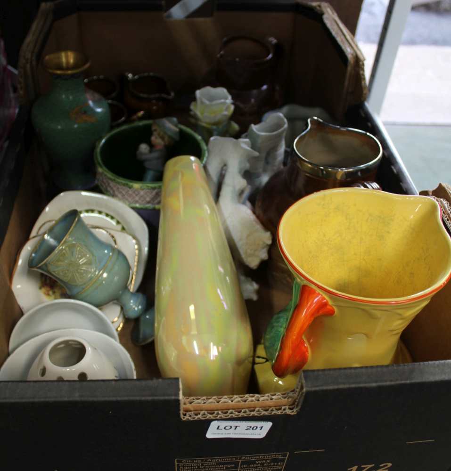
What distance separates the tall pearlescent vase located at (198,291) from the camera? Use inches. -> About 26.0 inches from the camera.
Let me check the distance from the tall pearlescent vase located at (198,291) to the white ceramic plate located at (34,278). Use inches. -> My estimate is 7.4 inches.
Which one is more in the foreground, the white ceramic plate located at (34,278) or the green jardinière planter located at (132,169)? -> The white ceramic plate is closest.
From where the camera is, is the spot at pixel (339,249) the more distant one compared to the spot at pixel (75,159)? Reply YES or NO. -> NO
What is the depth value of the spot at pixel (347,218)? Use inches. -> 26.1 inches, roughly.
